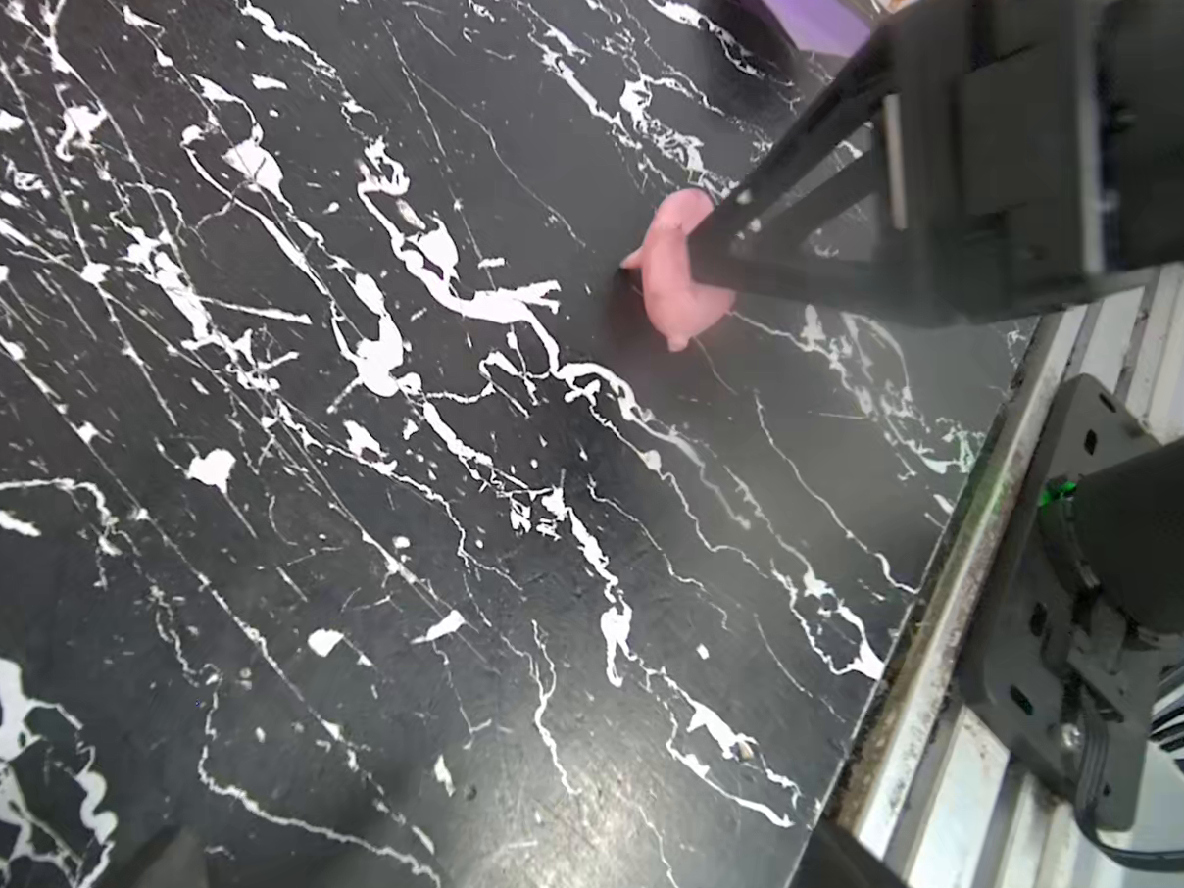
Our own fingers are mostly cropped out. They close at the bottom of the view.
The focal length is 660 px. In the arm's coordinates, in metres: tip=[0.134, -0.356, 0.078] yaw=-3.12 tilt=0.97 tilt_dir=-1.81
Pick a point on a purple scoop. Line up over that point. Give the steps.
Purple scoop: at (796, 6)
Spot straight below the gripper: (400, 850)
Error right in the image ≈ 0.175 m
Error up in the image ≈ 0.361 m
Image right, in the arm's axes = (cos(yaw), sin(yaw)) = (cos(-3.12), sin(-3.12)) = (-1.000, -0.022)
Image up, in the arm's axes = (-sin(yaw), cos(yaw)) = (0.022, -1.000)
Move = error right × image right + error up × image up = 0.175 × (-1.000, -0.022) + 0.361 × (0.022, -1.000) = (-0.167, -0.365) m
Target = tip + move = (0.134, -0.356) + (-0.167, -0.365) = (-0.033, -0.721) m
Length of the move = √((-0.167)² + (-0.365)²) = 0.401 m
Lined up before moving (within 0.02 m)? 0.401 ≥ 0.02, so no
